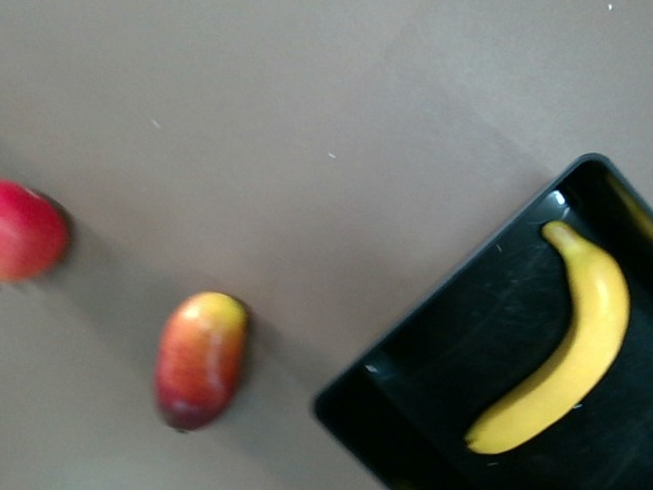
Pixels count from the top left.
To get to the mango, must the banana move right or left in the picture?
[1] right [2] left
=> 2
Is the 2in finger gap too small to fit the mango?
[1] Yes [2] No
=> 1
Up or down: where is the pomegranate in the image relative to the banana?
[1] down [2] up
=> 2
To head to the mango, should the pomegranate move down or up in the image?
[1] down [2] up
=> 1
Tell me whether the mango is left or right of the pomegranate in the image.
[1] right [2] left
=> 1
